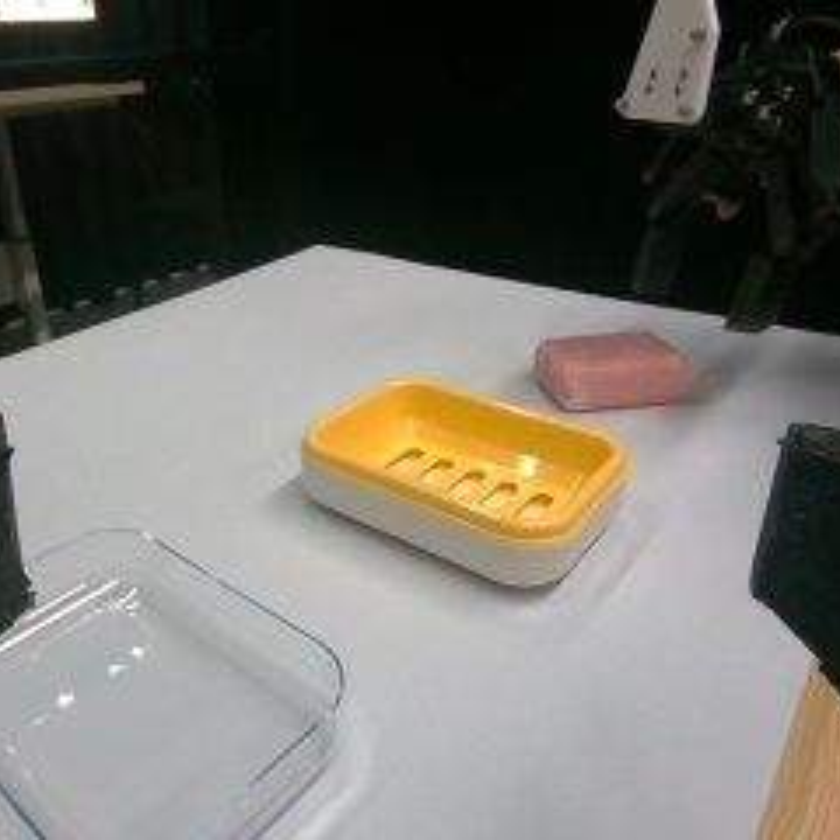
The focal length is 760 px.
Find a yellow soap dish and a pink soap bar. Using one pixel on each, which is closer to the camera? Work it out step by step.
Yellow soap dish: at (467, 474), depth ≈ 36.5 cm
Pink soap bar: at (617, 369), depth ≈ 43.0 cm
Depths: 36.5 < 43.0
Answer: yellow soap dish
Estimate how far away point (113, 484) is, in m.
0.389
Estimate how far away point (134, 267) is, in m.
2.504
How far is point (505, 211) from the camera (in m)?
1.026
